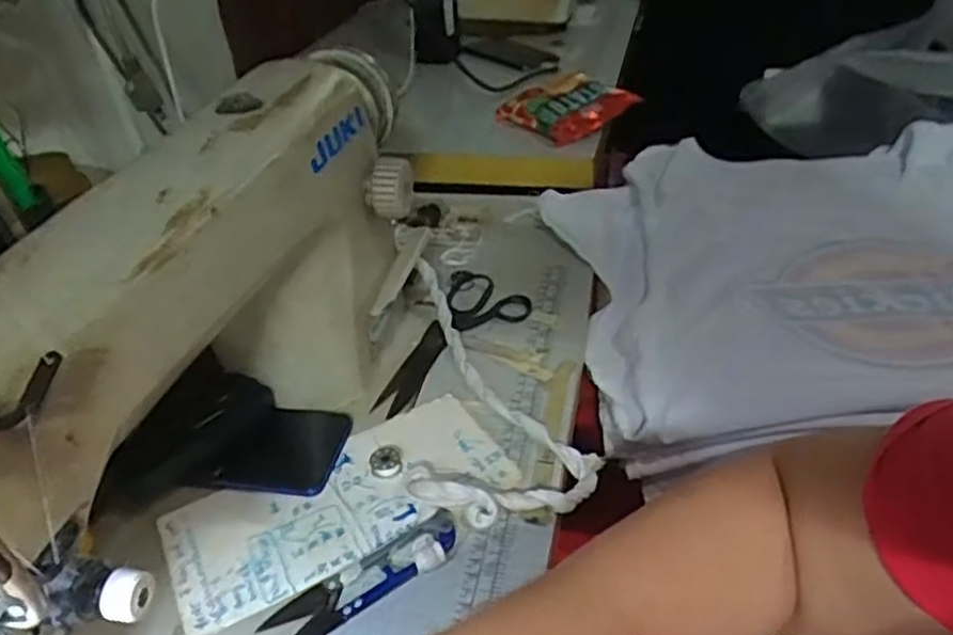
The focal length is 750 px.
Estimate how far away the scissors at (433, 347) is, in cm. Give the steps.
Opposite edges: (372, 410), (522, 295)
True span across the view ≈ 15.1 cm
Apparent span = √((522 − 372)² + (410 − 295)²) = 189 px
Distance = focal length × true span ÷ apparent span = 750 × 15.1 ÷ 189 = 59.9 cm
